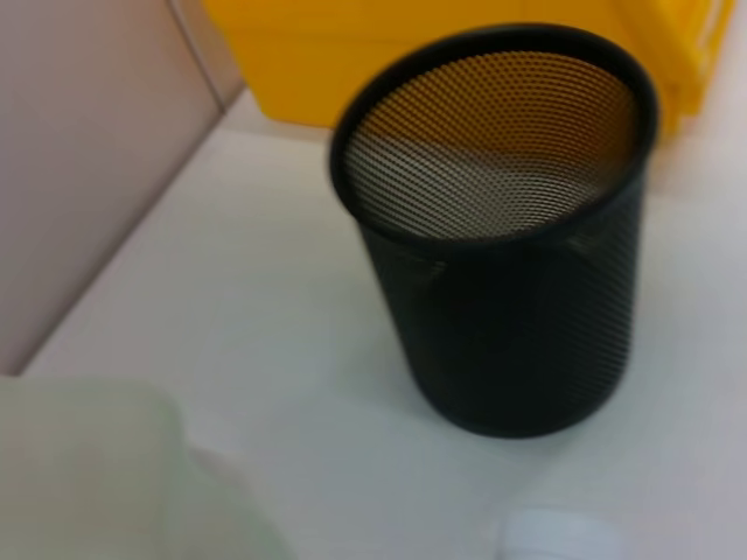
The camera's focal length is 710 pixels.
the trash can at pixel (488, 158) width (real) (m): 0.077
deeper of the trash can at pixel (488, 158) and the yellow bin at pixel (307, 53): yellow bin
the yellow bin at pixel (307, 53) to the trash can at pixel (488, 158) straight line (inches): 4.7
